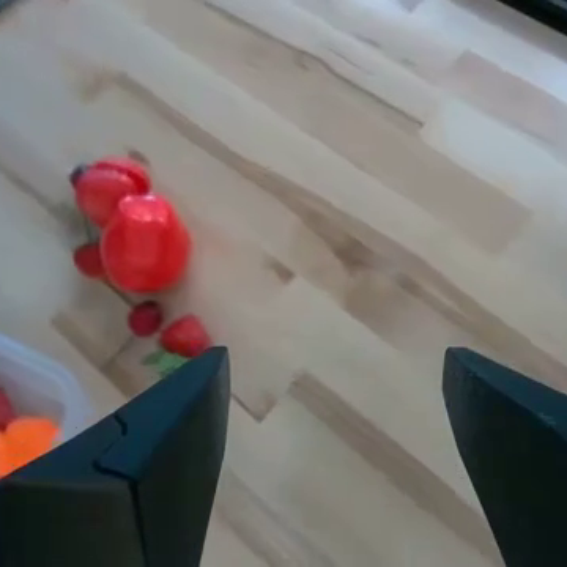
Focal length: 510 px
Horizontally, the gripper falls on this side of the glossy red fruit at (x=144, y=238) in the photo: right
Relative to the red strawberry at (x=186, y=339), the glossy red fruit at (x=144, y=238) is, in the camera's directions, 0.025 metres left, 0.060 metres up and 0.002 metres back.
